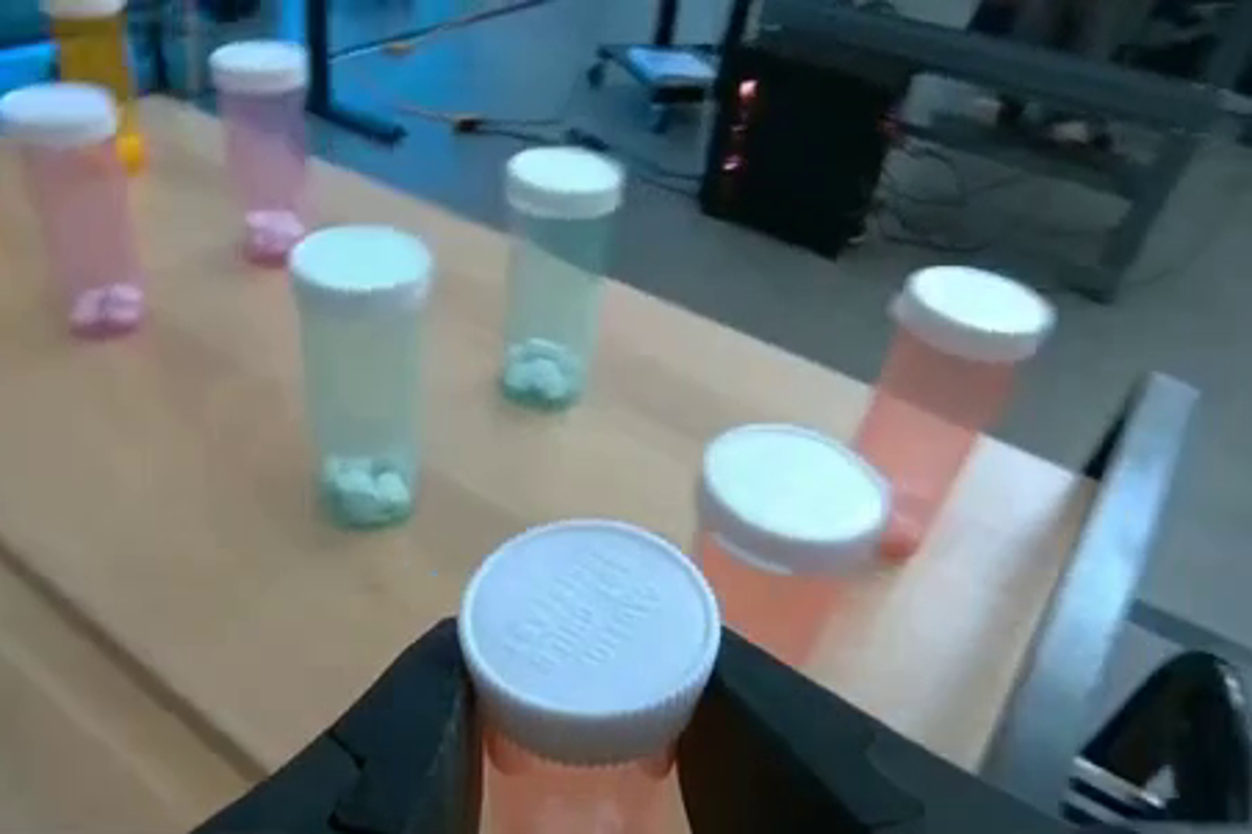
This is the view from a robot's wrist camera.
<question>The pink bottle located at (x=54, y=114) doesn't move. Which way, right or left, does the white cap located at (x=588, y=619) need to travel in the image to reach it?</question>
<answer>Left.</answer>
<question>To get to the pink bottle located at (x=54, y=114), which way along the depth axis does the white cap located at (x=588, y=619) move, closer to the camera or farther from it?</question>
<answer>Farther.</answer>
<question>Within the camera frame, is the pale teal medicine bottle located at (x=566, y=181) situated up or down from the white cap located at (x=588, y=619)?</question>
<answer>Up.</answer>
